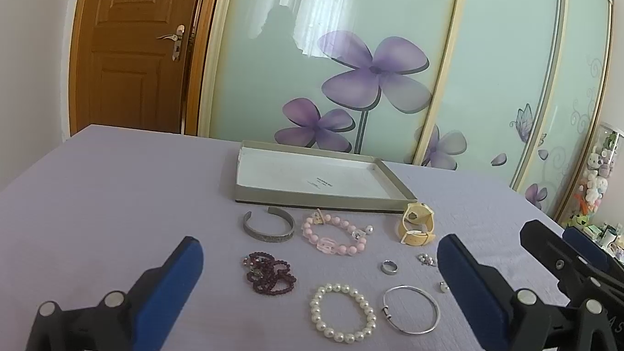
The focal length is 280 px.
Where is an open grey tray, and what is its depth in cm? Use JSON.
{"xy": [248, 194], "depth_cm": 38.6}
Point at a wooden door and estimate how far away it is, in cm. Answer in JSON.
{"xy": [139, 36], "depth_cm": 113.4}
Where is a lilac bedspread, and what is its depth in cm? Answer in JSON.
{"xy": [94, 209], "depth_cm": 27.7}
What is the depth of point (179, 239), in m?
0.287
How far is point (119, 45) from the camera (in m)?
1.132
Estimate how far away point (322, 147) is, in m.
1.023
